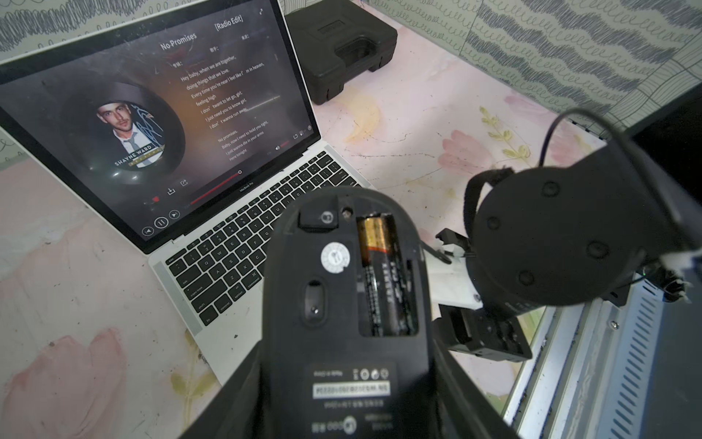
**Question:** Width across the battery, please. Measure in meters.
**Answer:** 0.013m.

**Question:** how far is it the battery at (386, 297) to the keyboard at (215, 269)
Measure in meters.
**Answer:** 0.303m.

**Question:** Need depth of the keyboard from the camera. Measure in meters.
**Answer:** 0.320m.

